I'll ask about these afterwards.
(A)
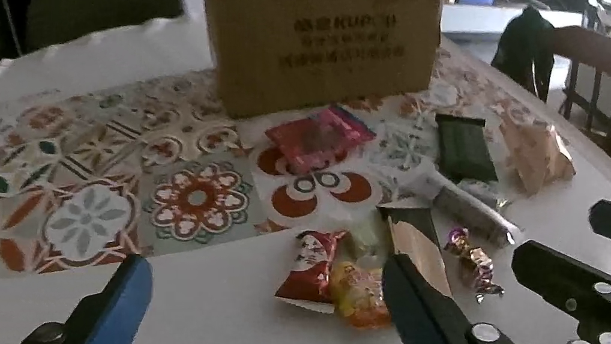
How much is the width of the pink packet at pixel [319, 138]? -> Around 4.5 cm across.
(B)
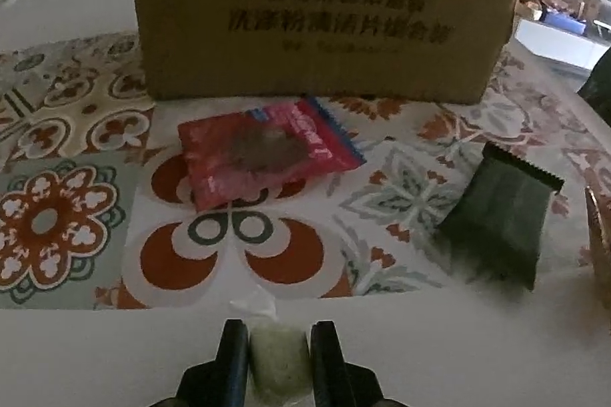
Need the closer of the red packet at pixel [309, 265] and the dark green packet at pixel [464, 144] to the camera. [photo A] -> That's the red packet.
